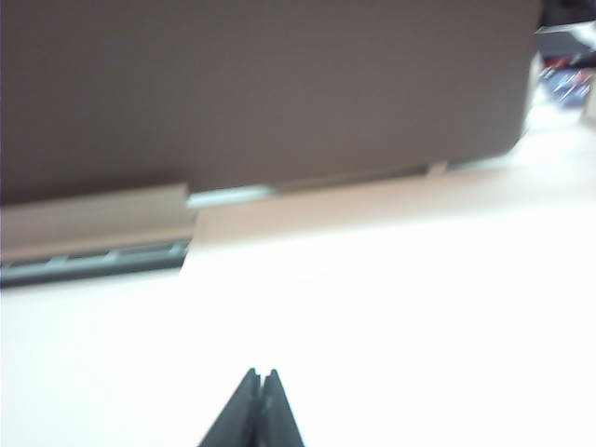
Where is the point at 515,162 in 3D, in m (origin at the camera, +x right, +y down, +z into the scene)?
(0.292, -0.082, 0.585)

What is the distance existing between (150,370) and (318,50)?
1.171ft

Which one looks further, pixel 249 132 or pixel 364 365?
pixel 249 132

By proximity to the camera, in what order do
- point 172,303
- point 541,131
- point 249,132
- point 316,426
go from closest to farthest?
1. point 316,426
2. point 172,303
3. point 249,132
4. point 541,131

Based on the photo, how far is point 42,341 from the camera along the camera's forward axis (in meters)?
0.405

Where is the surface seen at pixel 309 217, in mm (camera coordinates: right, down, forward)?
(8, -6, 535)

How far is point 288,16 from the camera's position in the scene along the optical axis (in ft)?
1.436

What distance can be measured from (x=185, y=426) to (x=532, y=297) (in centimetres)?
30.4

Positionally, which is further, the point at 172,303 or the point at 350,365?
the point at 172,303

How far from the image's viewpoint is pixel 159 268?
481 millimetres

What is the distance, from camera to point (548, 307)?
1.186ft

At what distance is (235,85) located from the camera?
1.553ft

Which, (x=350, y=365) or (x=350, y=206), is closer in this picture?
(x=350, y=365)

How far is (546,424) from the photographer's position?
0.906 ft

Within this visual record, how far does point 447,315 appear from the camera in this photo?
0.368 meters

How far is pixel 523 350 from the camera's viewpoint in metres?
0.327

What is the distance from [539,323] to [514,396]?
7.9cm

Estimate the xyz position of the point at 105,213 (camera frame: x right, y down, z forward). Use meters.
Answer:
(-0.240, -0.010, 0.516)

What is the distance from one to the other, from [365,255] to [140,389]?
24.8cm

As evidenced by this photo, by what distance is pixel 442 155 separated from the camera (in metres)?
0.551

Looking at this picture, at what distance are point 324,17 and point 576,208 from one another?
1.143 ft

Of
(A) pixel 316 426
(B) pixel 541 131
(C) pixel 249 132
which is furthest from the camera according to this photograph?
(B) pixel 541 131

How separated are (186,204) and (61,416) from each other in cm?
25.9
